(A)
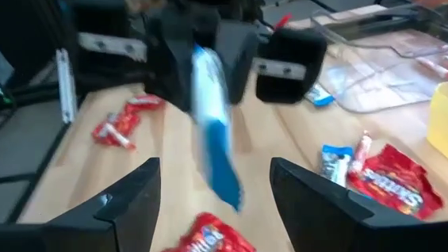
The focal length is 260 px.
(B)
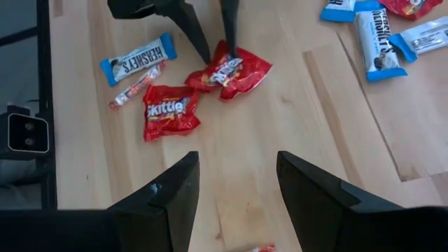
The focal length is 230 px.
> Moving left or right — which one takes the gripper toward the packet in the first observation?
Right
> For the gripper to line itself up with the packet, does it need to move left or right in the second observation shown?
Left
